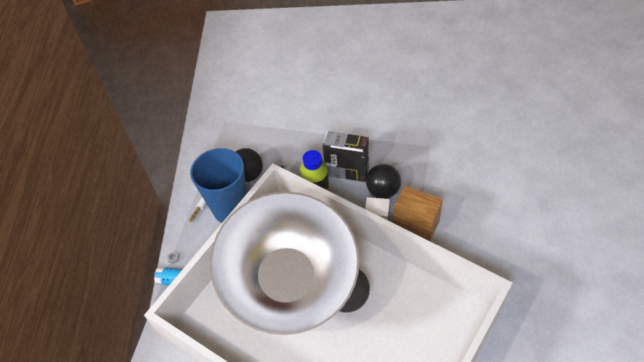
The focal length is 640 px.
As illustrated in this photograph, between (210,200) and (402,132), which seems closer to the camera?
(210,200)

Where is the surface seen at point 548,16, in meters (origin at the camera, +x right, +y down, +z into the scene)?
(0.447, -0.325, 1.273)

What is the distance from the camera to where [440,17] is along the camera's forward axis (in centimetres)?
129.4

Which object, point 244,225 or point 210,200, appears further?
point 210,200

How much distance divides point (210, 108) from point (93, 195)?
47.4cm

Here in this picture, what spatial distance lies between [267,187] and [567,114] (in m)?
0.543

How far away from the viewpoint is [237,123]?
3.828 ft

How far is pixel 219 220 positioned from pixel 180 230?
0.067 m

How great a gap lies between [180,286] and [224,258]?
8.4 centimetres

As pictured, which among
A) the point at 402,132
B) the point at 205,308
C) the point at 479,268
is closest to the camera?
the point at 479,268

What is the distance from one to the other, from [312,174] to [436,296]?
26.3 centimetres

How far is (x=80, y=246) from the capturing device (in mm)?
1421

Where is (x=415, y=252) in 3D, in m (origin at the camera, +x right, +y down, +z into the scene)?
(0.136, 0.104, 0.938)

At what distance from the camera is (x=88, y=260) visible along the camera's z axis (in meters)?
1.459

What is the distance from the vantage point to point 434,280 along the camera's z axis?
3.124 feet

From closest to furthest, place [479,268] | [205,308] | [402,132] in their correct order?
[479,268] < [205,308] < [402,132]

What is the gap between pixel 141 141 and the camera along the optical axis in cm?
212.0

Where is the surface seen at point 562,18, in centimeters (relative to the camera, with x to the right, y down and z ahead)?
(47.4, -32.1, 126.8)

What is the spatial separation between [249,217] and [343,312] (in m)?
0.188

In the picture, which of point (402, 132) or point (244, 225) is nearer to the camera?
point (244, 225)

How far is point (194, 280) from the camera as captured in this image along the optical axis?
93.4cm

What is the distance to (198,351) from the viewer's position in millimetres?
840

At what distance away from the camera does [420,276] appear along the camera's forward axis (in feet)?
3.143
